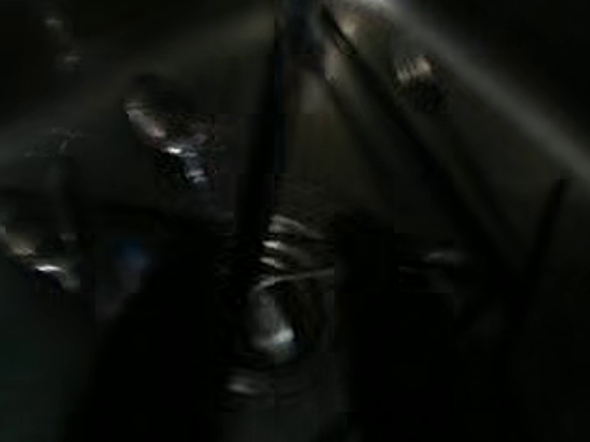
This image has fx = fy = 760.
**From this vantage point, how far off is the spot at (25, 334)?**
14.0 inches

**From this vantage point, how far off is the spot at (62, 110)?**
16.2 inches

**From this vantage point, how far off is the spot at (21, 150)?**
15.6 inches

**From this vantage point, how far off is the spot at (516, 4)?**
18.4 inches

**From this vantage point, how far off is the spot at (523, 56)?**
19.1 inches

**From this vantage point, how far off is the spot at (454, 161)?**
18.7 inches

